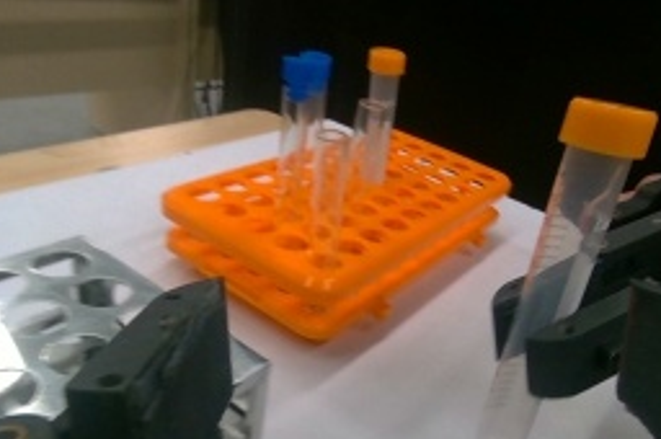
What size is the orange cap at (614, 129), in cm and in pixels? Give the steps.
True size ≈ 2.1 cm
Opposite edges: (566, 120), (652, 137)
Size in pixels = √((652 − 566)² + (137 − 120)²) = 88 px
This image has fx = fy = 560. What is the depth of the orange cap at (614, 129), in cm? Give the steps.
Depth = focal length × true size ÷ size in pixels = 560 × 2.1 ÷ 88 = 13.4 cm
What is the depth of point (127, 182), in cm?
41.7
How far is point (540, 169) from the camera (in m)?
1.11
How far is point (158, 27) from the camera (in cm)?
164.1
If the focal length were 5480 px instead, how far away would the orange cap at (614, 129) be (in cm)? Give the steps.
Depth = focal length × true size ÷ size in pixels = 5480 × 2.1 ÷ 88 = 130.8 cm
